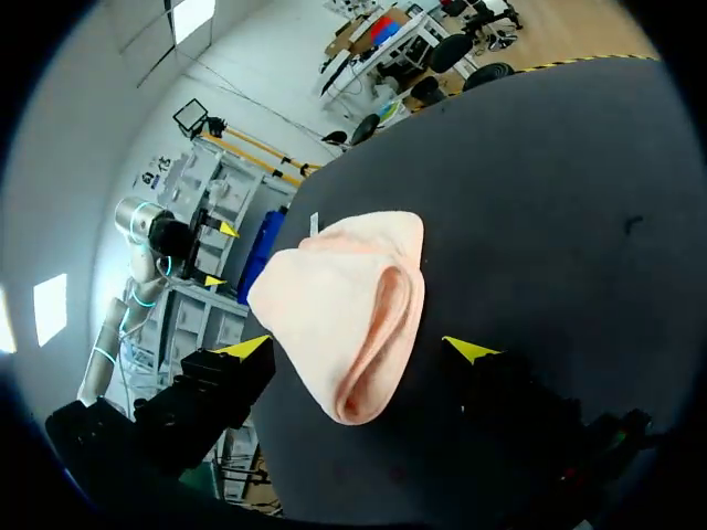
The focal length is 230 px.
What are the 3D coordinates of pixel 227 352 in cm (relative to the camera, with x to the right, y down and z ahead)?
(-5.1, 3.5, 7.5)

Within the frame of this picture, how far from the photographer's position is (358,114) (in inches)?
89.85

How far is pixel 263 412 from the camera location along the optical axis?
0.39 m

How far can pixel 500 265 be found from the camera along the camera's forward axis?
0.451 ft

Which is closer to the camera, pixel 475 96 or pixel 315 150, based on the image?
pixel 475 96

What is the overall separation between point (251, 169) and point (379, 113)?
137.4cm

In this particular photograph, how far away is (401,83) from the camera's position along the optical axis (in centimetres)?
217.1

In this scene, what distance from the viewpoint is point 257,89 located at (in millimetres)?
1806

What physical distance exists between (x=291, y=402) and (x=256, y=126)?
2459 mm

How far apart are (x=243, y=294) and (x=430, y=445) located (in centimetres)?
200.1

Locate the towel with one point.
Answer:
(341, 310)

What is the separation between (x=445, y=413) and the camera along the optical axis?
126 millimetres

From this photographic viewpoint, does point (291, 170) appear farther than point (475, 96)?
Yes

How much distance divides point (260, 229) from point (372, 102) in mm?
1877

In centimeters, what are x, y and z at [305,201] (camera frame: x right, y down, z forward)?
(-16.1, -18.3, 67.0)

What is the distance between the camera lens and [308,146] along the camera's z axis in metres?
2.22

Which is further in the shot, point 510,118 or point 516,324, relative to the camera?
point 510,118

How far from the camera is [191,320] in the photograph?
63.76 inches
